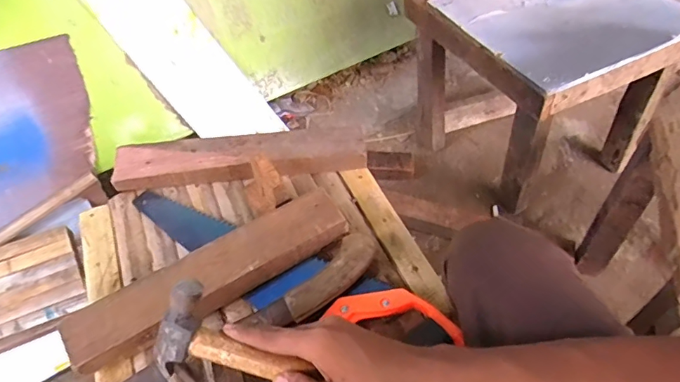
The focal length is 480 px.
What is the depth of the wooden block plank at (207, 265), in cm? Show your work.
Edge pixels: (67, 352), (340, 212)
Physical span ≈ 33.2 cm
Span in pixels = sqrt((340 - 67)^2 + (352 - 212)^2) = 307 px
Distance = focal length * physical span / span in pixels = 480 * 33.2 / 307 = 51.9 cm
